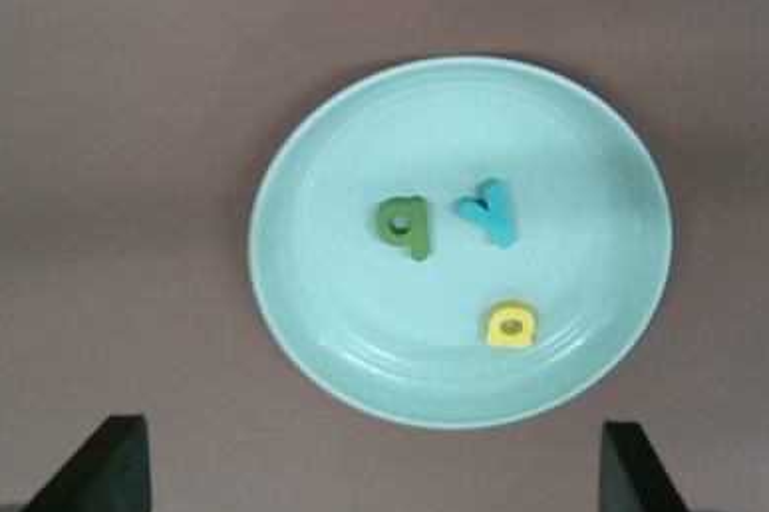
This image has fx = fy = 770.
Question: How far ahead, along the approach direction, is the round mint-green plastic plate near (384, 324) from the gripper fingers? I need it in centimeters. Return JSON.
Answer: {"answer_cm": 23}

